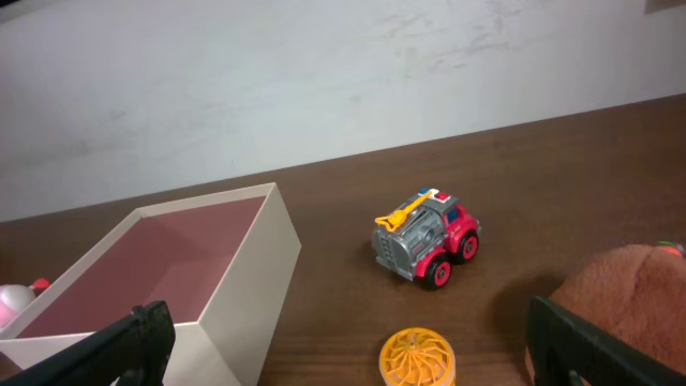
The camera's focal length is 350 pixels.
Turn the image upside down: which of the brown plush or the yellow wheel would now appear lower?
Answer: The brown plush.
Would a depth camera at this viewpoint give the brown plush a lesser depth reading than the truck?
Answer: Yes.
Which way would you flick the brown plush, left or right from the camera's view, to widen its gap to the yellow wheel?
Answer: Right.
If air were blown at the brown plush from the outside inward toward the photo's middle, which way would the brown plush be pushed, left or right?
Answer: Left.
If the gripper sweeps from the far left of the camera view to the far right, does it pass the yellow wheel after or before passing its current position?
Answer: After.
